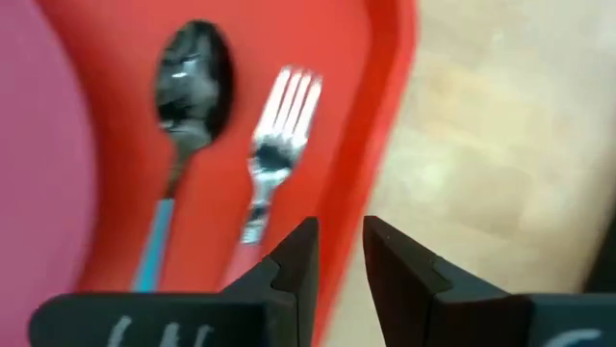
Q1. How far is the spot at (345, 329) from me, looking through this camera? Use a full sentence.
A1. As far as I can tell, the spot at (345, 329) is 8.1 inches from the camera.

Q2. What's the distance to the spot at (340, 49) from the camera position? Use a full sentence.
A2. As far as I can tell, the spot at (340, 49) is 7.2 inches from the camera.

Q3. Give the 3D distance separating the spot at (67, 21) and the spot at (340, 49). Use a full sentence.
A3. The distance of the spot at (67, 21) from the spot at (340, 49) is about 5.8 inches.

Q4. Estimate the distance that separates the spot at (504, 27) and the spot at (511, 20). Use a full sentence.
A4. As the crow flies, the spot at (504, 27) to the spot at (511, 20) is 0.2 inches.

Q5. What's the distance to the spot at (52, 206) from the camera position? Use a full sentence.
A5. The estimated depth of the spot at (52, 206) from the camera is 6.5 inches.

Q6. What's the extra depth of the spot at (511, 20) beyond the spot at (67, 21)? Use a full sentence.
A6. Subtracting the depth of the spot at (67, 21) from that of the spot at (511, 20) gives 1.2 inches.

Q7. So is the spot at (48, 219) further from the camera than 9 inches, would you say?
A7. no

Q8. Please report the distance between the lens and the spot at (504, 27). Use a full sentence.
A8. The distance between the camera and the spot at (504, 27) comes out to 7.6 inches.

